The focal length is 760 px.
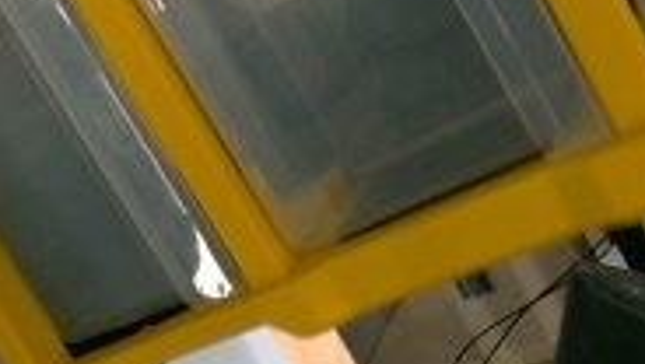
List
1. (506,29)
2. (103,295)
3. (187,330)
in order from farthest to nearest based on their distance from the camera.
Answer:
(103,295) → (187,330) → (506,29)

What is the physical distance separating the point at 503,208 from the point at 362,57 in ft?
0.153

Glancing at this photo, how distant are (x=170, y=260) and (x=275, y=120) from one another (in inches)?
1.94

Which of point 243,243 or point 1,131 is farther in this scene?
point 1,131

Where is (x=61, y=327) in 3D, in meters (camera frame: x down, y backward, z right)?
(0.049, -0.244, -0.088)

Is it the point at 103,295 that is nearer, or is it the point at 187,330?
the point at 187,330

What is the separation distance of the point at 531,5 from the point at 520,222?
0.151ft

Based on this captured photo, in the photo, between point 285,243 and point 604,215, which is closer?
point 604,215

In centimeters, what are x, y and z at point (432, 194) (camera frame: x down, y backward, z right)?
(0.3, -19.0, 2.5)

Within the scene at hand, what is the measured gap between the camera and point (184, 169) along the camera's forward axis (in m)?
0.200

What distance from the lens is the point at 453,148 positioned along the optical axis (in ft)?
0.610

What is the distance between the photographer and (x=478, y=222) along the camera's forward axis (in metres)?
0.182

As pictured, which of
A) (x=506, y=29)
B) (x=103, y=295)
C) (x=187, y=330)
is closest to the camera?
(x=506, y=29)

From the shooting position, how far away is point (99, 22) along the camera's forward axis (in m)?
0.193

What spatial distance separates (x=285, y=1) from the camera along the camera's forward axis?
186 mm

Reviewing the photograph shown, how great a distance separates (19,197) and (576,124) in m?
0.161

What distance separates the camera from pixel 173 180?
0.203 metres

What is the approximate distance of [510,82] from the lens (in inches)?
6.66

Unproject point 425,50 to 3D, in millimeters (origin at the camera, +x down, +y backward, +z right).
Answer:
(-29, -181, 22)

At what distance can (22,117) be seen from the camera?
8.76 inches

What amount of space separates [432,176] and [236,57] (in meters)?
0.056

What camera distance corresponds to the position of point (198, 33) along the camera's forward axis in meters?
0.193

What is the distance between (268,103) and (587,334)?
11.5 cm
